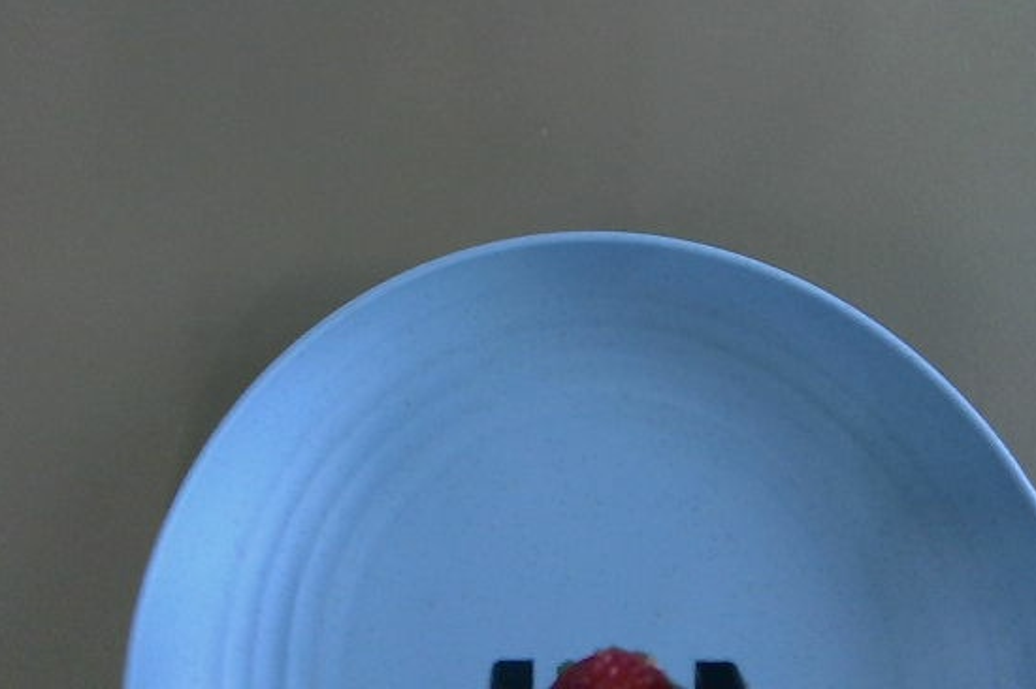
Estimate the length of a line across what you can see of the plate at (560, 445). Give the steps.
Physical span ≈ 19.0 cm
Edges: (198, 461), (1012, 461)
Apparent span = 1012 - 198 = 814 px
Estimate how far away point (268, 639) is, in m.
0.226
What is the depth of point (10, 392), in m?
0.261
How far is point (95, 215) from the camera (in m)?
0.267
